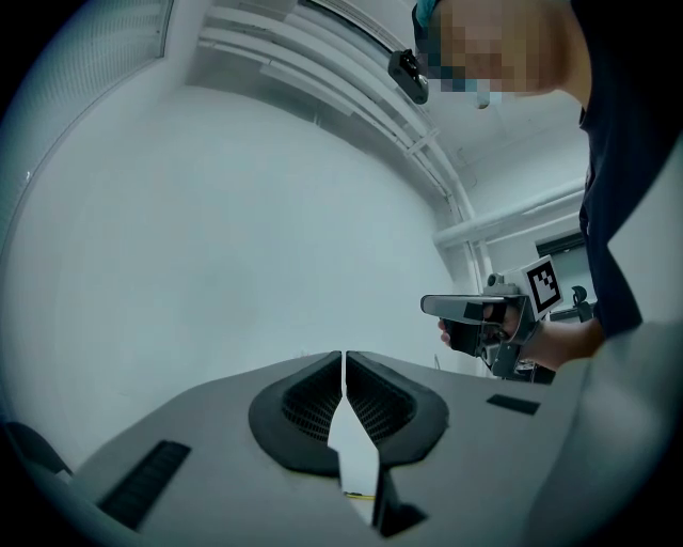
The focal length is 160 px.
Measured in 3D, the distance from point (364, 278) to point (318, 290) is 32 cm.
The depth of point (364, 278) is 96 cm.
The distance between the lens and point (318, 290) is 76 cm.
Point (228, 171) appears at a camera distance of 60 cm.
The distance from point (395, 253) to point (228, 171) is 120 cm.
Point (337, 152) has a depth from the camera of 111 cm.
